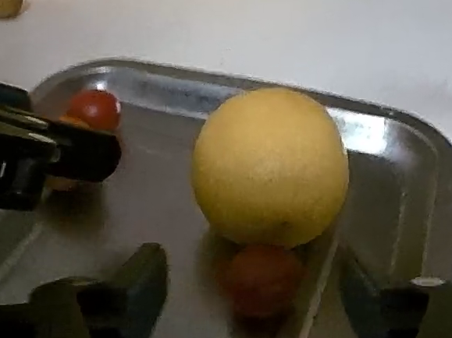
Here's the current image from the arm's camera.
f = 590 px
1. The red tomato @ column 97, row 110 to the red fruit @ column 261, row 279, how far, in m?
0.122 m.
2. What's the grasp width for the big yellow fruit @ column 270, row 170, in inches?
2.1 in.
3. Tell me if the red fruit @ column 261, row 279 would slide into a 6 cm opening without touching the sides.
Yep.
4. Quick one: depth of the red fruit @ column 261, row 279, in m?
0.177 m.
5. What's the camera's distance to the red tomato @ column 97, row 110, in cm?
25.9 cm.
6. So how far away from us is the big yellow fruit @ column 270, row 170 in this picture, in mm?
187 mm.
